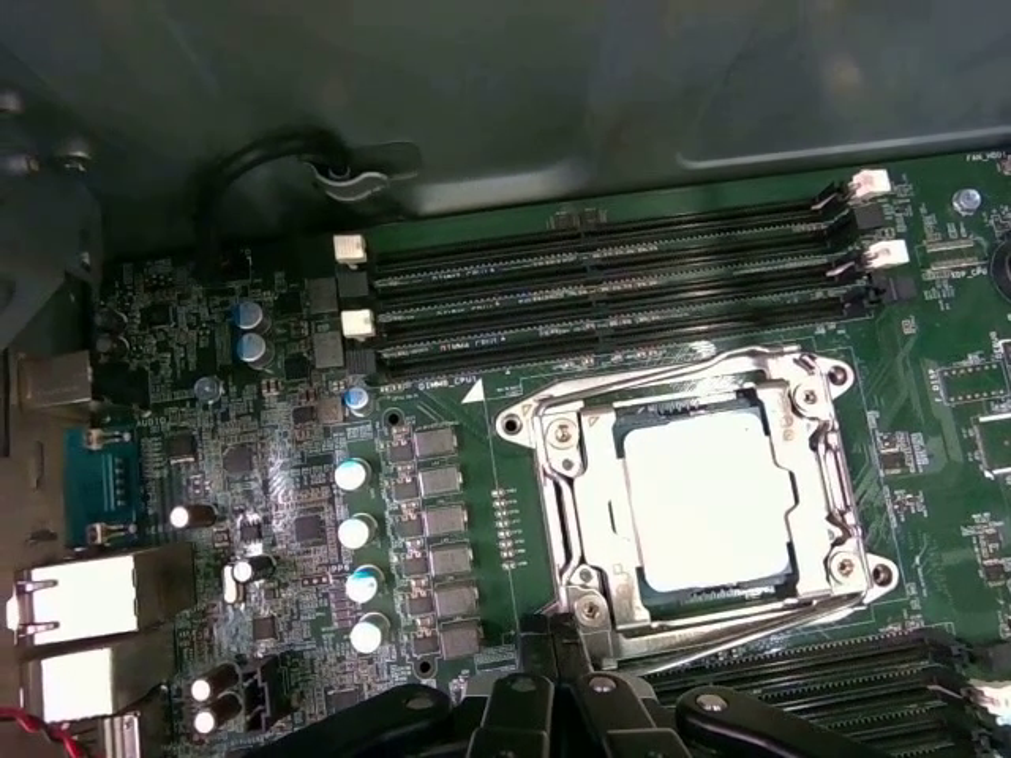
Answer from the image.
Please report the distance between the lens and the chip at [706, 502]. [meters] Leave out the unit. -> 0.164
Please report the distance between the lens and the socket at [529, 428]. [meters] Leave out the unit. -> 0.172
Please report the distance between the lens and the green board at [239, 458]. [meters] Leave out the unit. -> 0.169
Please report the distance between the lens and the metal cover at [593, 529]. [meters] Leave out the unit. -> 0.165
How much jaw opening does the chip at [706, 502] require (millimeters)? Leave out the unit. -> 44
